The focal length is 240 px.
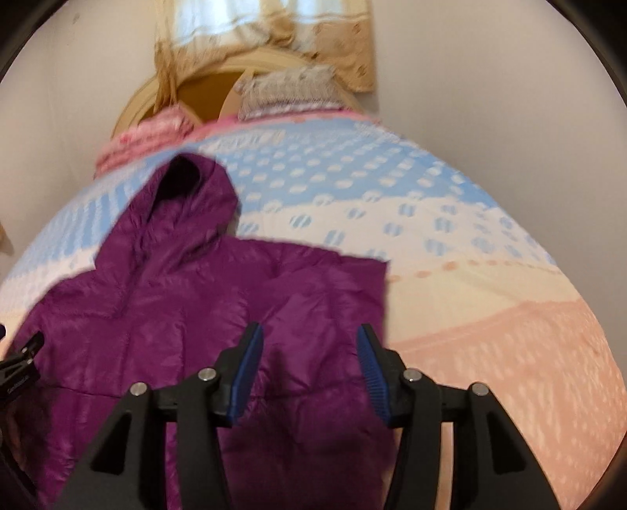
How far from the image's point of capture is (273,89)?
3.449 feet

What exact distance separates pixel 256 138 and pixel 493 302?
30.87 inches

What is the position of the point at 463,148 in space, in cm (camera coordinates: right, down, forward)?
(102.4, -77.6, 117.4)

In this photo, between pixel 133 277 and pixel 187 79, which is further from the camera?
pixel 187 79

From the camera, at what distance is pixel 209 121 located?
127.1cm

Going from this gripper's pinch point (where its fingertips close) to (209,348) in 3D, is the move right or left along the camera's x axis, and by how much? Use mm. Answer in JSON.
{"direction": "left", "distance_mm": 71}

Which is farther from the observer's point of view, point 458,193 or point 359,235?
point 458,193

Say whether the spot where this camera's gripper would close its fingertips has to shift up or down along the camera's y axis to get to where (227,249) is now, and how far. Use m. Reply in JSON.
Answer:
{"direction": "up", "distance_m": 0.056}

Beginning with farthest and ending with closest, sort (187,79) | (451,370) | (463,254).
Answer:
(187,79) → (463,254) → (451,370)

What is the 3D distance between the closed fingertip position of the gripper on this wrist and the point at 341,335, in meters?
0.027

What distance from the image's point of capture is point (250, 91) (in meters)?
1.067

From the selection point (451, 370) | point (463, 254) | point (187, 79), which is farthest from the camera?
point (187, 79)

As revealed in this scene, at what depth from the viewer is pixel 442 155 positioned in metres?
1.406

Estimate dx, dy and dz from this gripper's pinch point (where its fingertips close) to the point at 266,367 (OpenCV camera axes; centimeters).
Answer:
(-2.6, 2.7, 1.4)

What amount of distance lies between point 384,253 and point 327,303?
4.38 inches

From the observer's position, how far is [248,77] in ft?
3.630

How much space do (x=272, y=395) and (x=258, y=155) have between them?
563 mm

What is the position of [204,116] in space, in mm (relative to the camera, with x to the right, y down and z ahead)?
(-663, -988, 1241)

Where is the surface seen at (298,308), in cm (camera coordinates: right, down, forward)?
(-0.6, 2.9, 17.2)

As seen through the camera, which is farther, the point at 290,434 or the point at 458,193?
the point at 458,193

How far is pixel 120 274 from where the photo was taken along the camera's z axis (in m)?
0.235

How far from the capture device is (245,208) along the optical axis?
1.158ft

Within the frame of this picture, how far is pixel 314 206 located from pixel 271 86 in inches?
46.87

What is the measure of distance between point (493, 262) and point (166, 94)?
1784 millimetres

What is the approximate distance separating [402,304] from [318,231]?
137 mm

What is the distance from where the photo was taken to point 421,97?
1.251 m

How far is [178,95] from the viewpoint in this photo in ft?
3.596
